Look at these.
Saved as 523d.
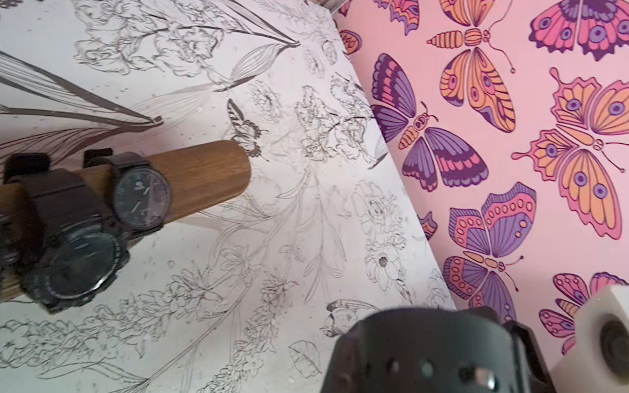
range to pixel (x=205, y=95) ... 46.1 cm
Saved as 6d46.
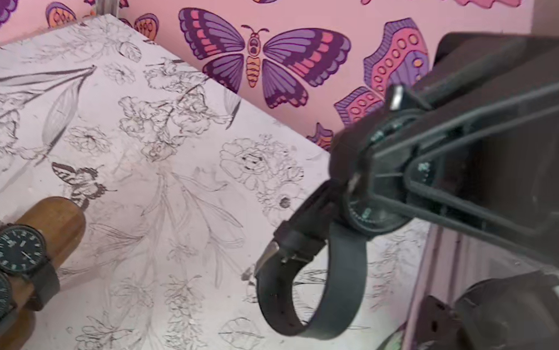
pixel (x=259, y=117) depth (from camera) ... 68.2 cm
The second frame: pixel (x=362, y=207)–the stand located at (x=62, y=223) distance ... 27.2 cm
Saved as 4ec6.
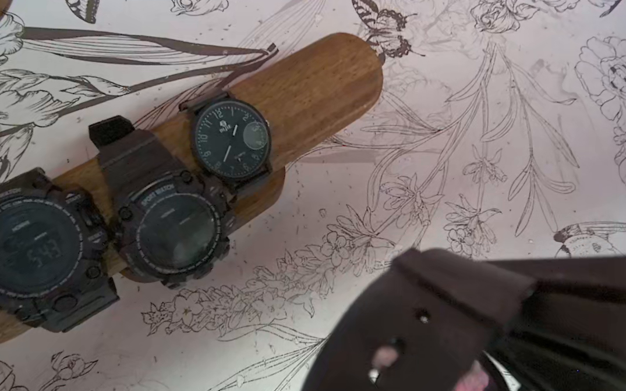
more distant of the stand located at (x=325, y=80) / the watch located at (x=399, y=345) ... the stand
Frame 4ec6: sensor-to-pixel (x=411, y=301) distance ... 6.7 cm
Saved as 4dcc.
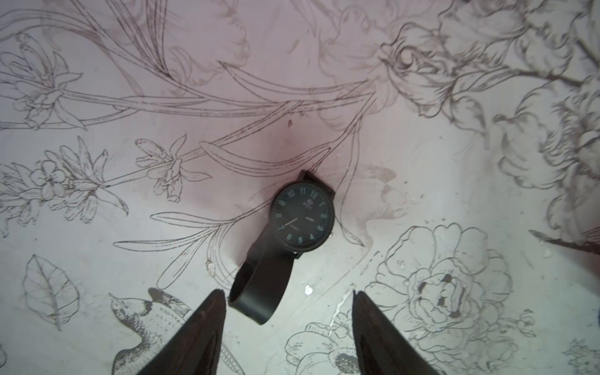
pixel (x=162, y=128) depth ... 12.4 cm
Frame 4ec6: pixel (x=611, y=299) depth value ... 6.9 cm
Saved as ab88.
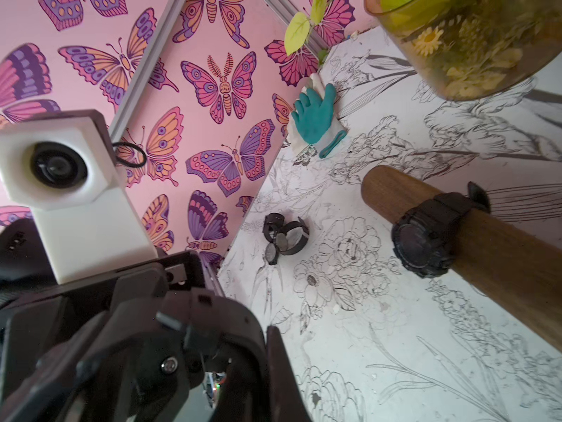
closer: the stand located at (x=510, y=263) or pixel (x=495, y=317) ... the stand located at (x=510, y=263)
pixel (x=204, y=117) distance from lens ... 64.3 cm
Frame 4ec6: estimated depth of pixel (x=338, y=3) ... 37.0 cm
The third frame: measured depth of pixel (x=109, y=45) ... 31.6 cm
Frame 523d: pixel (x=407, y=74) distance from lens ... 73.2 cm
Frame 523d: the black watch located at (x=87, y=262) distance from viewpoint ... 23.8 cm
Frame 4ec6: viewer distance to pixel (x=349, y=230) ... 29.4 cm
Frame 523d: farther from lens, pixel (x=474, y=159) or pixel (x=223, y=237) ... pixel (x=474, y=159)
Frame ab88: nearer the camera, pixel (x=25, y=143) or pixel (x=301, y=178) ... pixel (x=25, y=143)
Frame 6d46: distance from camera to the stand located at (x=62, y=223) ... 29.4 cm
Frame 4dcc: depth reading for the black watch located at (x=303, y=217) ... 12.0 cm
